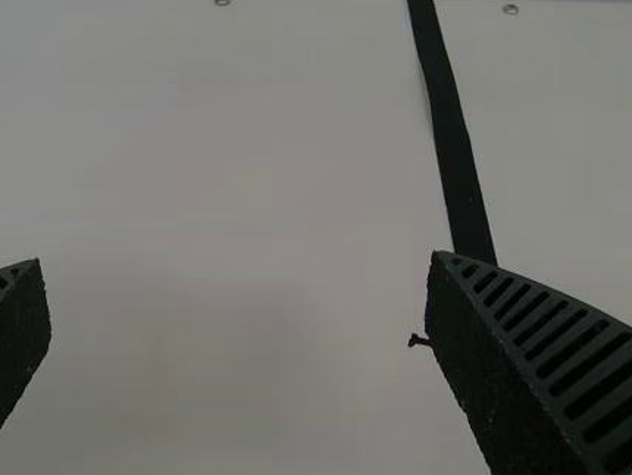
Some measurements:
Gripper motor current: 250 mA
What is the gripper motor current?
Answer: 250 mA
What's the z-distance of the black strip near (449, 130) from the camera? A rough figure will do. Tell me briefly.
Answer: The distance between the lens and the black strip near (449, 130) is 42 cm.
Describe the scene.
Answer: Two dark gripper fingers, one with a slotted side, reach in over a plain, pale surface. A black strip runs from the top edge down behind the right finger, and two small rings sit near the top. A small dark piece pokes out beside the right finger.
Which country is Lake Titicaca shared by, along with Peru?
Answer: Bolivia
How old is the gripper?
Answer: Can't tell from the photo.
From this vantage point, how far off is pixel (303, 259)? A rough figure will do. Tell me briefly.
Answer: The camera is separated from pixel (303, 259) by 34 cm.
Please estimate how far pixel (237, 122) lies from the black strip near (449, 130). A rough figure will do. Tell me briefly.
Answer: The direct distance between pixel (237, 122) and the black strip near (449, 130) works out to 15 cm.
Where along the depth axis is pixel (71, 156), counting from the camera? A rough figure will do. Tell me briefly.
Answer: Seen from the camera, pixel (71, 156) lies at a depth of 38 cm.
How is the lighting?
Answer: It is rather dim and soft, leaving the pale surface looking grey.
